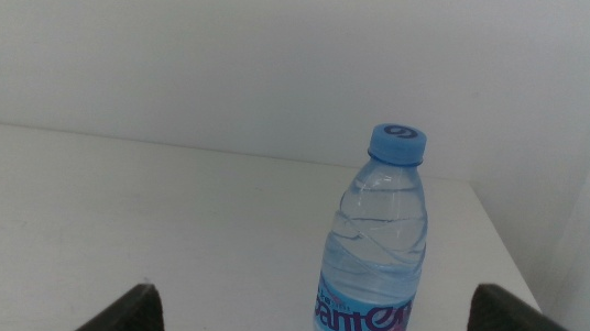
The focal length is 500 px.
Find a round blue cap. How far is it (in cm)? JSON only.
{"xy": [397, 141], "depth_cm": 27.8}
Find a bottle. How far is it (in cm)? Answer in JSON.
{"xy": [375, 239], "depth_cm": 30.1}
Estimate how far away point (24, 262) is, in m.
0.408
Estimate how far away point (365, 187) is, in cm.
29.8
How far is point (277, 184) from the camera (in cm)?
59.4
